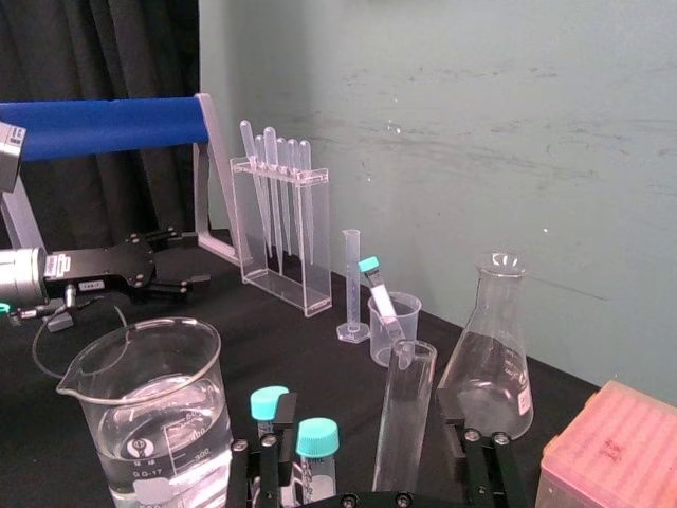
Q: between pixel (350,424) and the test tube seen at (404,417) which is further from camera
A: pixel (350,424)
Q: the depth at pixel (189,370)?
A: about 30.7 cm
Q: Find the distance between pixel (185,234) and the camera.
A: about 48.3 cm
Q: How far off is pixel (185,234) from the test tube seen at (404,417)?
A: about 39.1 cm
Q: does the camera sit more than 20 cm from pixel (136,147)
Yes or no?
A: yes
